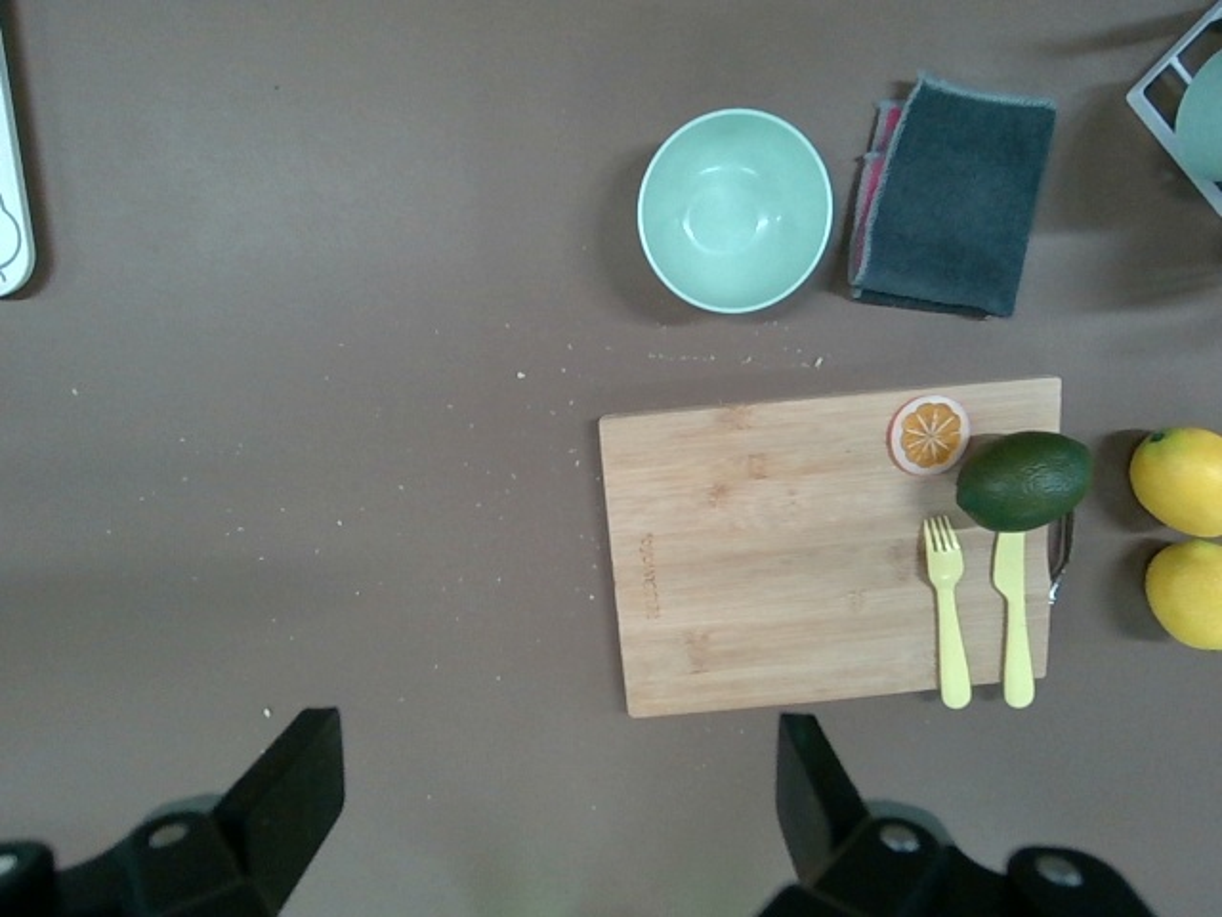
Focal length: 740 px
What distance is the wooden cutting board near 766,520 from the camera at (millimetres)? ~540 mm
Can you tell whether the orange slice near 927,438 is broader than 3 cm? yes
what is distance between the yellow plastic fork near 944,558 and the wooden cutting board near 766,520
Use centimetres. ~13.2 cm
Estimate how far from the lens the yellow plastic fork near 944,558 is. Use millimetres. ~537 mm
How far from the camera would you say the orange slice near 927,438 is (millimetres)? ~524 mm
